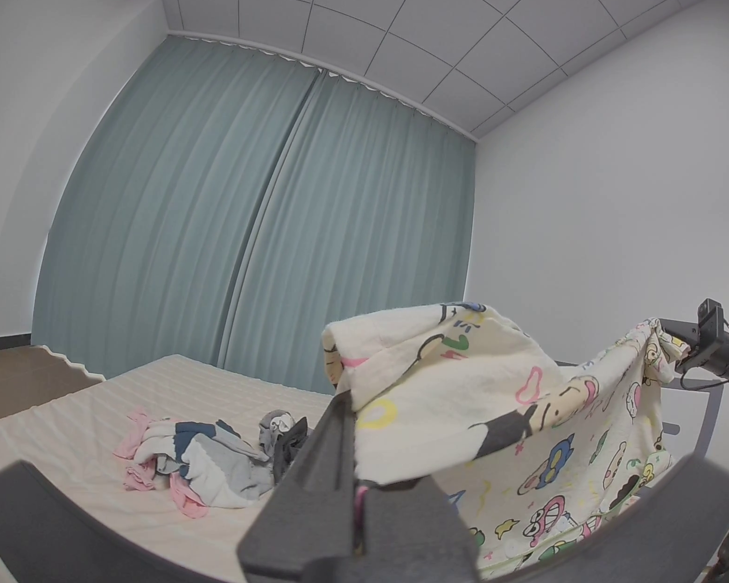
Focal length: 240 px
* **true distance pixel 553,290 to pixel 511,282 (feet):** 1.1
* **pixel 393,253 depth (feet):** 5.9
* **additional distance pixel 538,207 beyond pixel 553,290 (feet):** 0.6
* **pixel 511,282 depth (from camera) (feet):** 5.1
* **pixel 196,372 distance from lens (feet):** 3.5
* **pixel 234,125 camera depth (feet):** 4.5
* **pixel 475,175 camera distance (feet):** 7.0
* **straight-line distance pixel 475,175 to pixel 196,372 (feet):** 9.1
